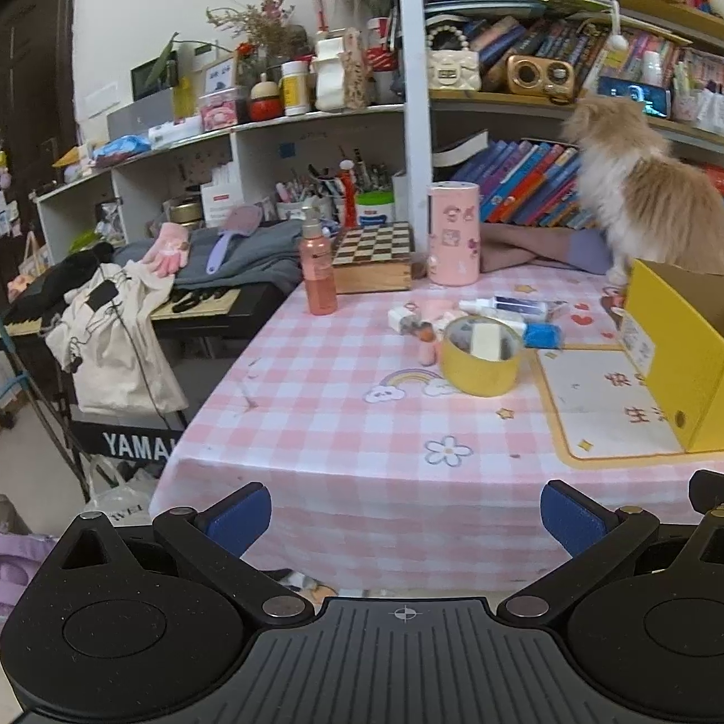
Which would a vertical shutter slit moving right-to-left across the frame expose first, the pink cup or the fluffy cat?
The fluffy cat

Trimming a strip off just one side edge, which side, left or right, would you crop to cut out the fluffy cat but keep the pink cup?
Right

